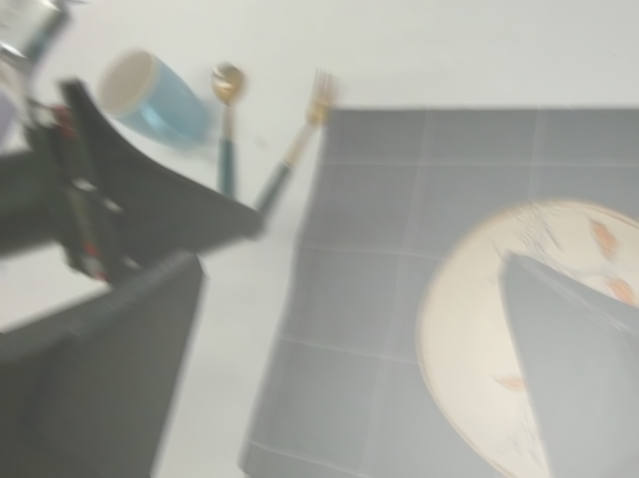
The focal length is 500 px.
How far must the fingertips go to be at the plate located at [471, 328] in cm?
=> About 26.5 cm.
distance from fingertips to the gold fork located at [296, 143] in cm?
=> About 39.3 cm.
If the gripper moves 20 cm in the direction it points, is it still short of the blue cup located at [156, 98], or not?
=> Yes.
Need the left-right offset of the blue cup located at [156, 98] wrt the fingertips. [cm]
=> Left 19.9 cm.
